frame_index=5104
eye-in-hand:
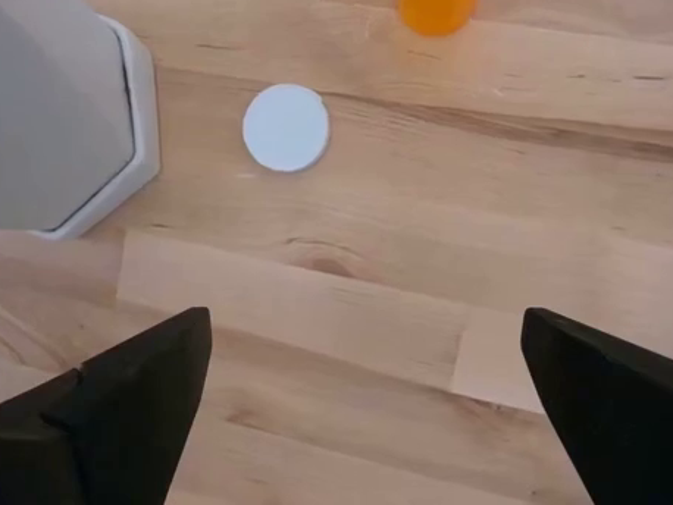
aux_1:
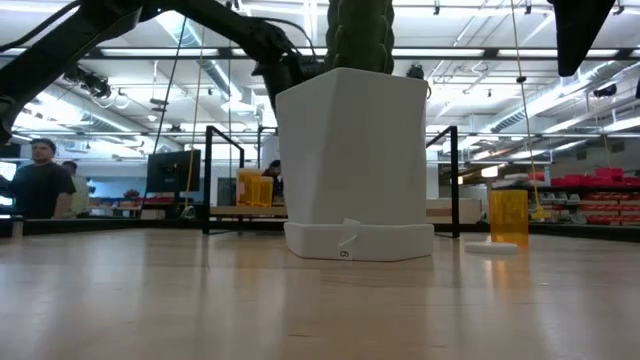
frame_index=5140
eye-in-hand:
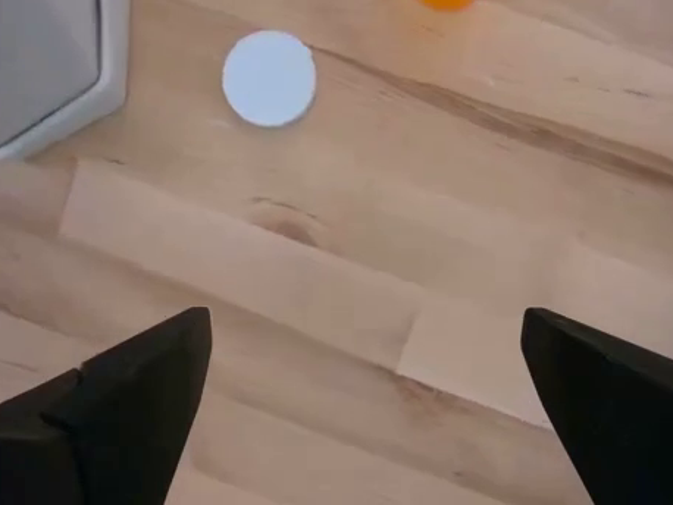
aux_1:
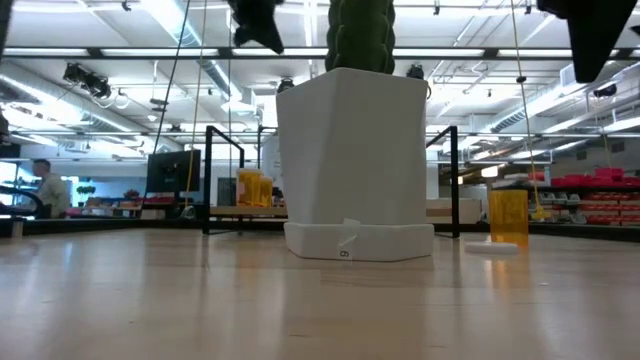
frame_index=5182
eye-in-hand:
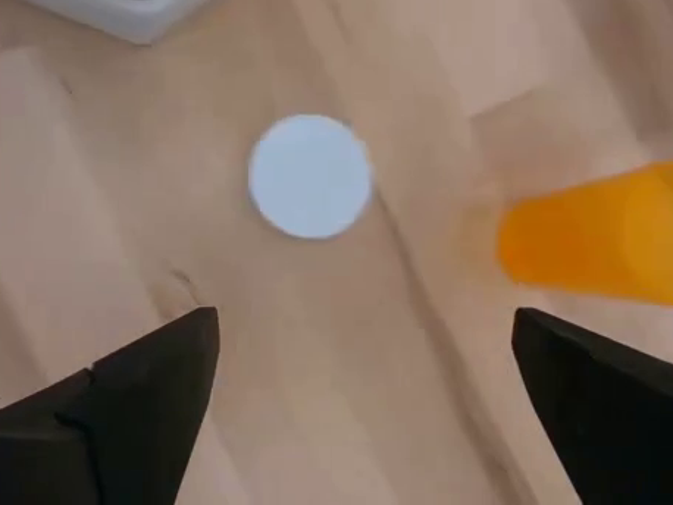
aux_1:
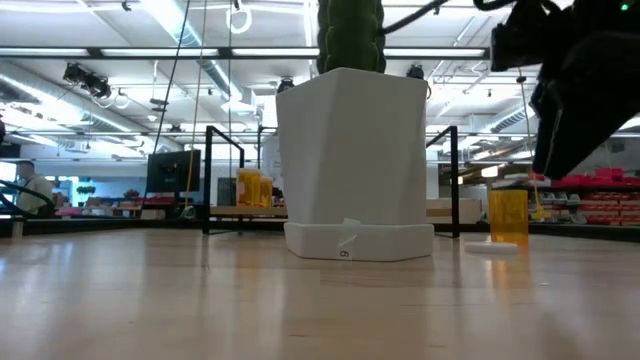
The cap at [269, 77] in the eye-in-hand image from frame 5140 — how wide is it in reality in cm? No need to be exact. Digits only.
5

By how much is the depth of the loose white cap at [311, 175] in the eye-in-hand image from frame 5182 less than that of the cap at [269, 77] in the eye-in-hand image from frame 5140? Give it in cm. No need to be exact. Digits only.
5

